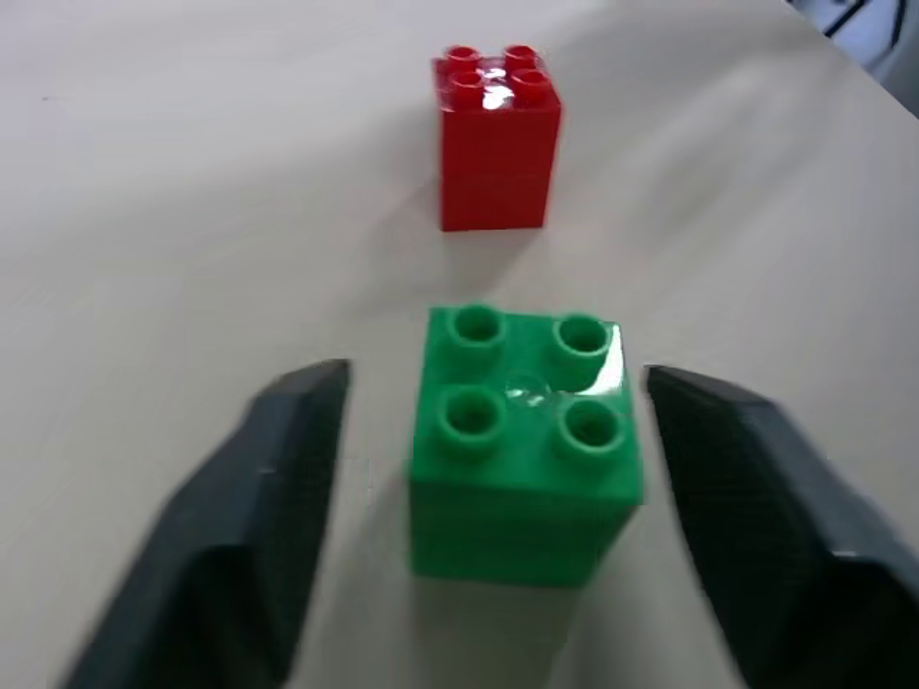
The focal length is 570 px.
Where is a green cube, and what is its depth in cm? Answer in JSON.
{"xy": [524, 438], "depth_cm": 8.2}
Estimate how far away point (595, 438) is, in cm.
8.4
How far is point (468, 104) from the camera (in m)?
0.146
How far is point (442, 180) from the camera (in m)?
0.158
